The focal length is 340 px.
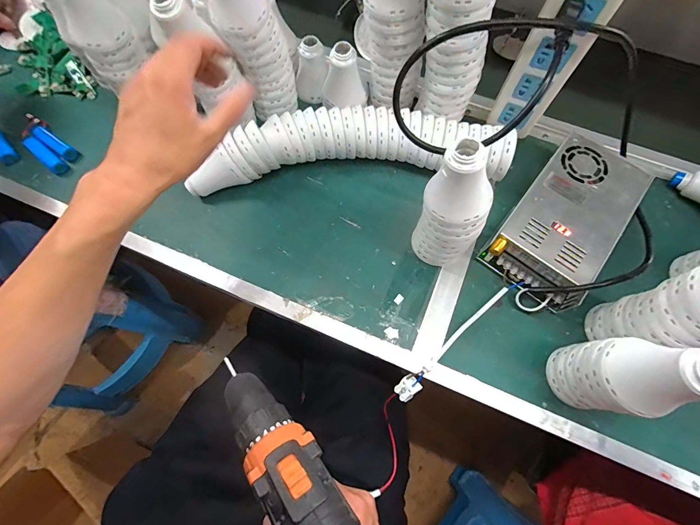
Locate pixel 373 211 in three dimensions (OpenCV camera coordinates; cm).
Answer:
(3.2, -6.9, 46.0)

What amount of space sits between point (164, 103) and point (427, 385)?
41.66 inches

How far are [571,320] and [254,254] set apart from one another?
15.62 inches

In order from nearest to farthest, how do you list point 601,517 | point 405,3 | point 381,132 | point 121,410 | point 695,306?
point 695,306
point 405,3
point 381,132
point 601,517
point 121,410

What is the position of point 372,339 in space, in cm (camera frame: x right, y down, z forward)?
(2.6, 9.0, 39.9)

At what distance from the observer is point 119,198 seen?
264 millimetres

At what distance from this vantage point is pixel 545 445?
979mm

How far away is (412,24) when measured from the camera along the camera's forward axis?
1.232ft

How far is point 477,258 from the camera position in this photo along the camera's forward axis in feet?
1.41

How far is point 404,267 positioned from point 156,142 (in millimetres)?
292

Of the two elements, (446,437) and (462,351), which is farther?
(446,437)

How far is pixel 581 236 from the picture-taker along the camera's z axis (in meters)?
0.40

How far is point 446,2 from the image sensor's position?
0.33 m

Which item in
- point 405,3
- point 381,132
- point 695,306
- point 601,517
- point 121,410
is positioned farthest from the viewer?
point 121,410

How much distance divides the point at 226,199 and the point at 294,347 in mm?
265

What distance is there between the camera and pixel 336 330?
403mm

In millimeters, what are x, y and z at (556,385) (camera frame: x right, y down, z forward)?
(228, 136, 375)

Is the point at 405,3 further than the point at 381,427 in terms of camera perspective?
No

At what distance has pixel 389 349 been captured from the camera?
0.39 m

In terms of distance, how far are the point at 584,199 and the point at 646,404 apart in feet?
0.78

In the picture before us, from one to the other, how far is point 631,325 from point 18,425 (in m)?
0.58

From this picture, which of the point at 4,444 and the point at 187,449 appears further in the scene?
the point at 187,449

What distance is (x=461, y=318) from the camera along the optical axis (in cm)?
40.6
